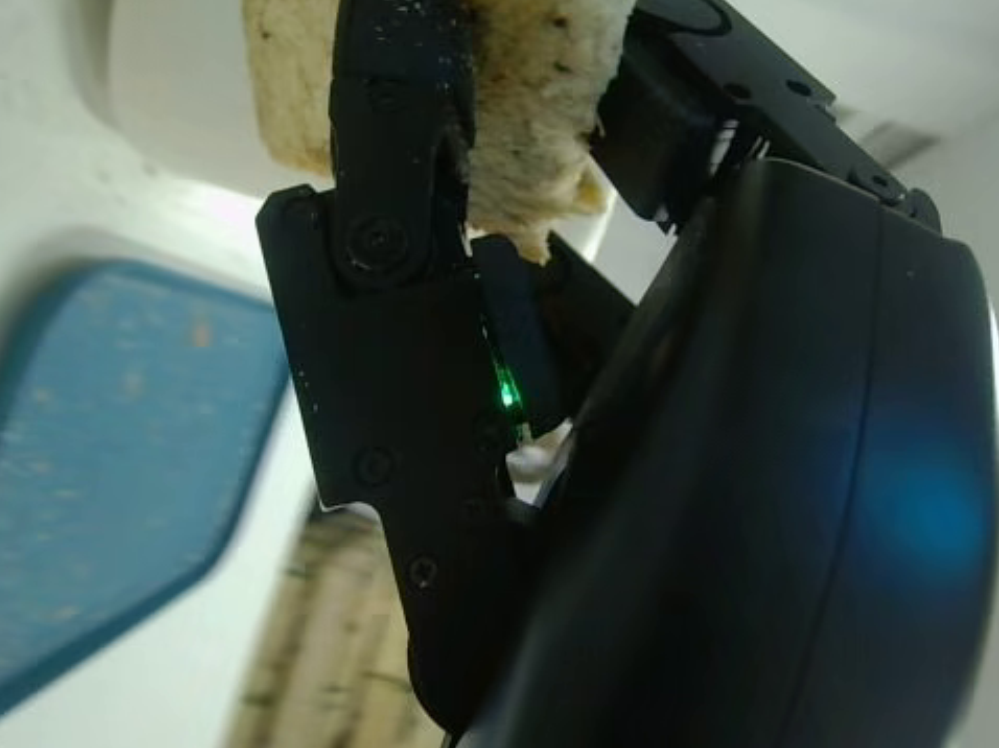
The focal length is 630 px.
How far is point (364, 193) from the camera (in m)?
0.076
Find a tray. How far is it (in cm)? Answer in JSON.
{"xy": [82, 481], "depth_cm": 23.8}
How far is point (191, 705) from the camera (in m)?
0.437
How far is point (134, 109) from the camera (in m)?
0.188
